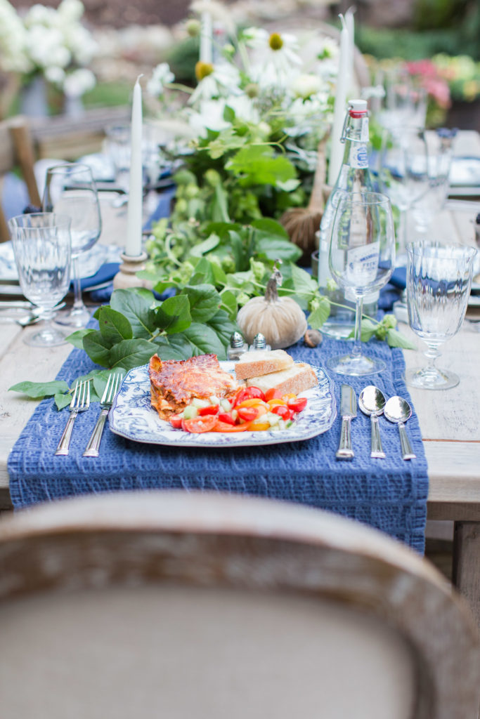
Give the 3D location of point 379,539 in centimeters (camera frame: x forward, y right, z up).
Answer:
(31, 6, -8)

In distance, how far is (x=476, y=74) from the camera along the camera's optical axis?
6.08 metres

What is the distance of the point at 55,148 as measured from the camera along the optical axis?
383 cm

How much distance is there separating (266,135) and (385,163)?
1.29 feet

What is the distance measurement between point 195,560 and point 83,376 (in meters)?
0.65

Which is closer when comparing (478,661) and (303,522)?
(303,522)

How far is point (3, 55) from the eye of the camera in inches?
142

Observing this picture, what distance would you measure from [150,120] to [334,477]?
1.20 m

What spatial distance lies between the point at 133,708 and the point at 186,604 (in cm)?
9

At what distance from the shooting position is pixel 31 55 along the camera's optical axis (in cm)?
362

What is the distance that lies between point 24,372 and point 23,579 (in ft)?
2.31

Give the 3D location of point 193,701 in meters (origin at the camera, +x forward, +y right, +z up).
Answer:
(0.35, -0.02, -0.17)

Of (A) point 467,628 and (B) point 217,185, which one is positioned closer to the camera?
(A) point 467,628

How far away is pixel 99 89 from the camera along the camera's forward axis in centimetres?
769

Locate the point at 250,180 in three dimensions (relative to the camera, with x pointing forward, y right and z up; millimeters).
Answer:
(1429, 22, 372)

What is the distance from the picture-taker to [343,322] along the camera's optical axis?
3.70ft

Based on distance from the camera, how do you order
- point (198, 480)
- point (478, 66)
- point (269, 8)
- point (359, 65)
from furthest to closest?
point (269, 8), point (478, 66), point (359, 65), point (198, 480)

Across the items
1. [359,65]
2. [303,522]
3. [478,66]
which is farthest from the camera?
[478,66]

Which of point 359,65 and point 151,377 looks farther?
point 359,65

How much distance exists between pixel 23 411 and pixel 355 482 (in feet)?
1.37

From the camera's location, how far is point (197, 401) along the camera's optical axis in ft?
2.53

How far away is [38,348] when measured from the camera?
1049mm

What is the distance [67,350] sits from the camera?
40.9 inches
